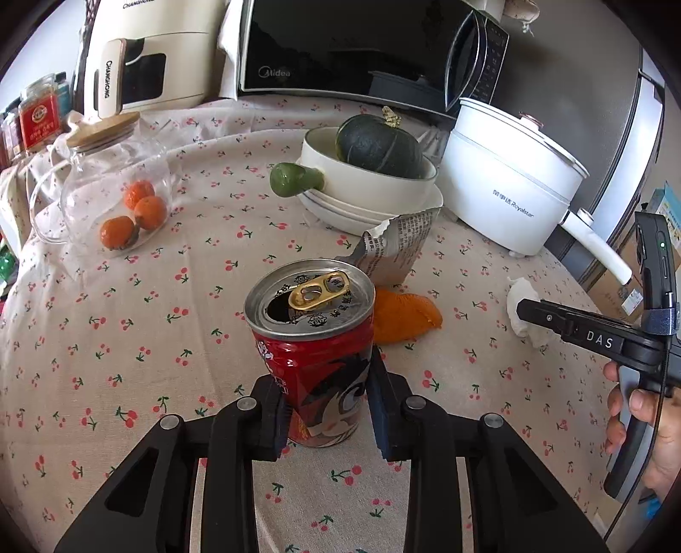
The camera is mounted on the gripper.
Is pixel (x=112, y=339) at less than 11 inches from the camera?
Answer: Yes
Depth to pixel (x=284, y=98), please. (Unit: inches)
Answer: 11.9
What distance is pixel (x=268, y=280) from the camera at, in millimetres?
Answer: 98
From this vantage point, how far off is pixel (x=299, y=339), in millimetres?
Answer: 80
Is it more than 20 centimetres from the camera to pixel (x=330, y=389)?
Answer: No
